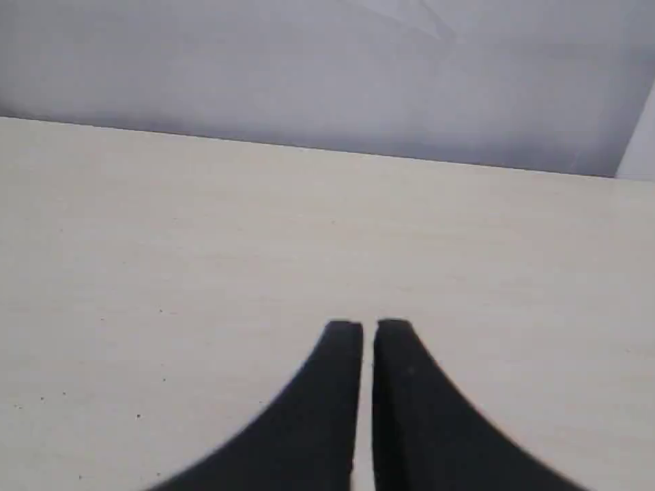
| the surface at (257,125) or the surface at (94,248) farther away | The surface at (257,125) |
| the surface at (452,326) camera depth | 43.0 cm |
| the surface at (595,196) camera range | 63.0 cm |
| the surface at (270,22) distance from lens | 63.6 cm |
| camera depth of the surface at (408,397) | 8.5 cm |
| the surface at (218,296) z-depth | 44.3 cm |
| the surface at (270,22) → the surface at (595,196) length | 38.6 cm |
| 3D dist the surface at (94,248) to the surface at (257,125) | 27.3 cm |
